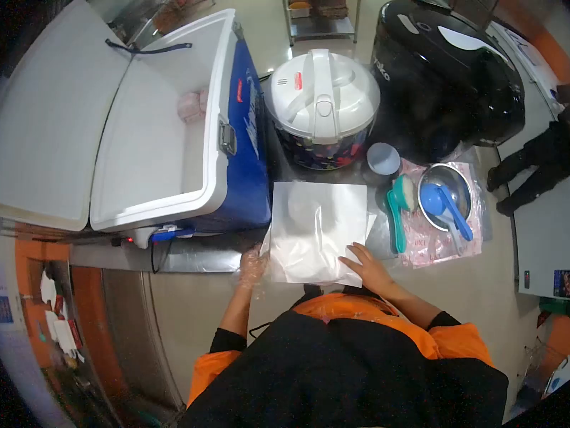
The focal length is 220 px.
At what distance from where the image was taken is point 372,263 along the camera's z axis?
1.574 ft

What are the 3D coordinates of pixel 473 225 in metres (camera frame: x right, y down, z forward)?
(0.568, 0.032, 0.478)

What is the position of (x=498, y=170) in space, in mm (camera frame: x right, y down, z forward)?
(1620, -351, 1034)

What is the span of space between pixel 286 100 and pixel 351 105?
125 millimetres

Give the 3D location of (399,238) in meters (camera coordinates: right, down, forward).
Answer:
(0.299, 0.063, 0.514)

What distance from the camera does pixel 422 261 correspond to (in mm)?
500

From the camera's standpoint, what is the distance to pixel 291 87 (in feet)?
1.29

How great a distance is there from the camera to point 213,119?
27.3 centimetres

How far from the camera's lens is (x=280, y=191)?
1.894ft

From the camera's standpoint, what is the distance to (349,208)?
539 millimetres

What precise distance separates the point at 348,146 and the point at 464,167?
0.43 meters

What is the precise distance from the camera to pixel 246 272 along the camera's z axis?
500mm

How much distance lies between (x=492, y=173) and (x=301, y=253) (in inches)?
64.91

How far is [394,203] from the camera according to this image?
527mm

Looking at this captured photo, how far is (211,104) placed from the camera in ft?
0.92

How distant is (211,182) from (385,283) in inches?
16.24

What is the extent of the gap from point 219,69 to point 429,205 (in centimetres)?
57.4
